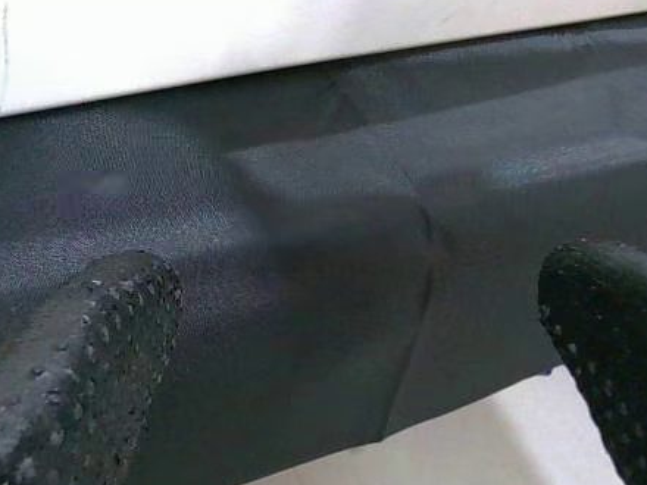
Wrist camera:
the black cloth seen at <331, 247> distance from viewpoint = 0.15 m
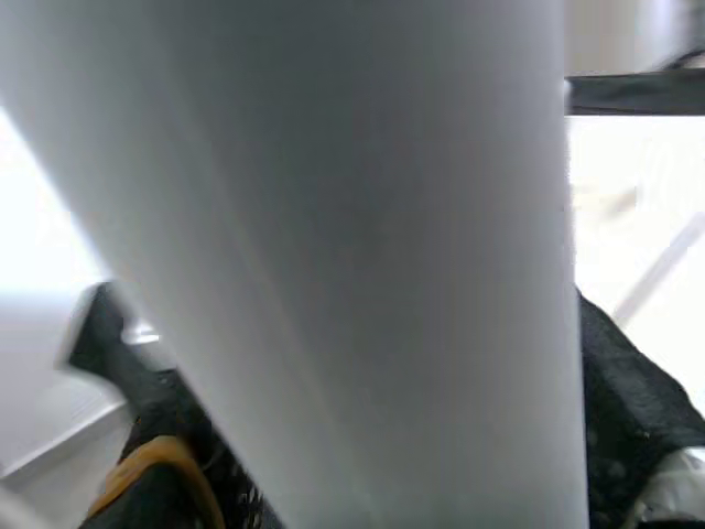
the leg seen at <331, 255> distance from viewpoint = 0.05 m
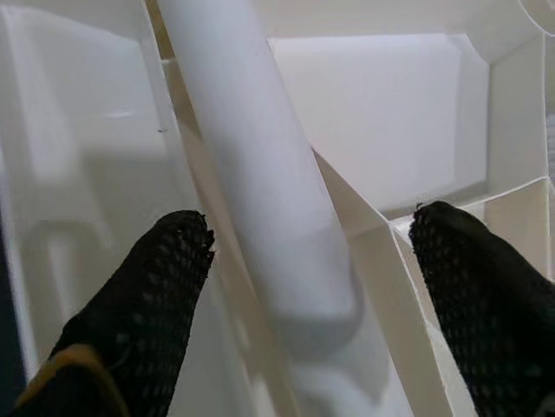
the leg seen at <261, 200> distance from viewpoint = 0.10 m
